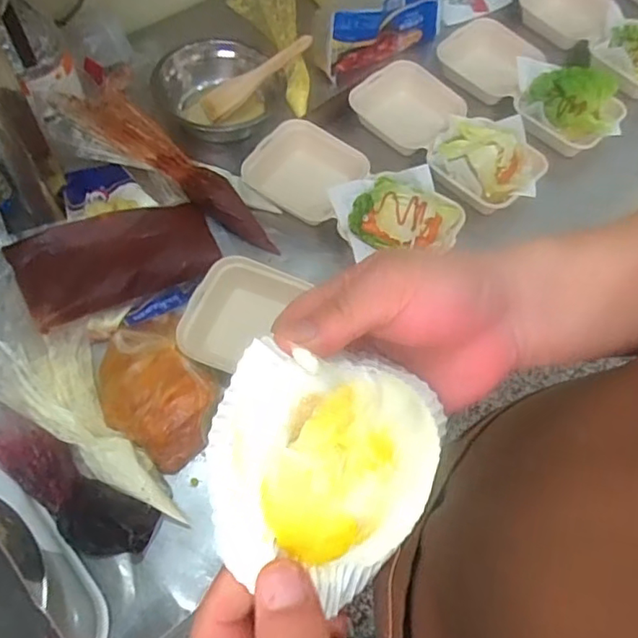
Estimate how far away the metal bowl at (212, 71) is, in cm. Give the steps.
Endpoints: (151, 90), (283, 90)
Physical size ≈ 20.2 cm
Apparent size = 283 - 151 = 132 px
Focal length ≈ 570 px
Distance = focal length × physical size / apparent size = 570 × 20.2 / 132 = 87.2 cm
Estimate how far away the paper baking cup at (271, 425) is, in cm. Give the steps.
Endpoints: (409, 373), (325, 616)
Physical size ≈ 11.2 cm
Apparent size = √((409 - 325)² + (616 - 373)²) = 257 px
Distance = focal length × physical size / apparent size = 570 × 11.2 / 257 = 24.8 cm
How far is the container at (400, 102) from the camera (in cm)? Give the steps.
Endpoints: (367, 77), (428, 148)
Physical size ≈ 14.9 cm
Apparent size = √((428 - 367)² + (148 - 77)²) = 94 px
Distance = focal length × physical size / apparent size = 570 × 14.9 / 94 = 90.4 cm
